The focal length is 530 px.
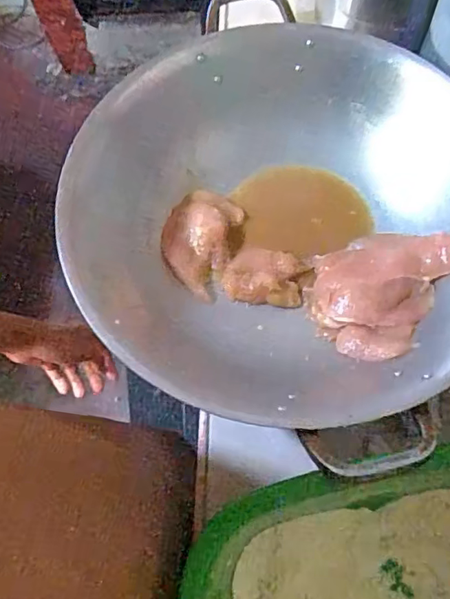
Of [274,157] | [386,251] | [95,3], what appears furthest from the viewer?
[95,3]

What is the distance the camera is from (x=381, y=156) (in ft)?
1.934

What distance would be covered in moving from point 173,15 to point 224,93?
1.049m

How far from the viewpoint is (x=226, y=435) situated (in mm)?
539

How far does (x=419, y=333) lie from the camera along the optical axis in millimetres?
499

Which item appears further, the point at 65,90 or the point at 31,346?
the point at 65,90

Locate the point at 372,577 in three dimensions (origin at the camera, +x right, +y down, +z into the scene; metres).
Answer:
(0.134, 0.250, 0.478)

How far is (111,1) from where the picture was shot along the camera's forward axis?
4.940 ft

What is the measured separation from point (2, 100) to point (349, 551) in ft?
6.482

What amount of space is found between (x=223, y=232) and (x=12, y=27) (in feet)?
5.224

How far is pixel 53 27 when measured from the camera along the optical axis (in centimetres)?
170.0

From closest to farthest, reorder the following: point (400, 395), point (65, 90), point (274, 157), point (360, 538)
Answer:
point (400, 395)
point (360, 538)
point (274, 157)
point (65, 90)

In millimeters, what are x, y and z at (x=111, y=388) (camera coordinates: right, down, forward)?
(-157, 123, 759)

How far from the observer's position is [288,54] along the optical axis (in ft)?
1.922

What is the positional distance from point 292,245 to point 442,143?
0.197 metres

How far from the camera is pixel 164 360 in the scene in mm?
463

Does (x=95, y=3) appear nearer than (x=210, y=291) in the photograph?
No

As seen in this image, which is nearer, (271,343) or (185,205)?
(271,343)

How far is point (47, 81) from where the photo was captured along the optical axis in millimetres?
1852

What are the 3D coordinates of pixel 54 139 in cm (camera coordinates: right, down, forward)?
(-63.1, -59.9, 199.5)

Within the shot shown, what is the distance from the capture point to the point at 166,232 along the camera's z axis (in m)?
0.582

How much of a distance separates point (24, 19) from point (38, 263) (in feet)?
2.779

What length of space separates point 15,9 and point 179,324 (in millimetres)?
1656
